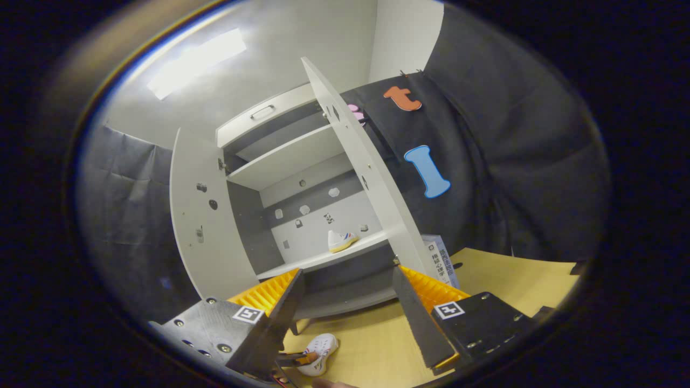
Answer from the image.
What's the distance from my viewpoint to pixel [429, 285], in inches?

4.0 in.

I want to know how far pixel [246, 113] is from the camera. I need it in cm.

61.3 cm.

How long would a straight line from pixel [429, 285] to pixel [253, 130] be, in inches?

31.2 in.

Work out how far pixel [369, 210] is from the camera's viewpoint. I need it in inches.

31.0 in.

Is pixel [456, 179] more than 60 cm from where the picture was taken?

Yes.

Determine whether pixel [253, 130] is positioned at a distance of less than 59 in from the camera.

Yes.

